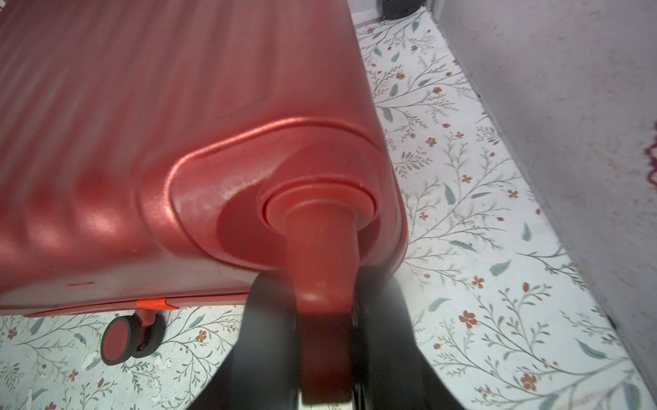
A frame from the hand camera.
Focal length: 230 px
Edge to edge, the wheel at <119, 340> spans 5 centimeters.
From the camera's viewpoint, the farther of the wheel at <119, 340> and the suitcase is the wheel.
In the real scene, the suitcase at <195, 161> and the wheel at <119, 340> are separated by 39 centimeters, point to point.
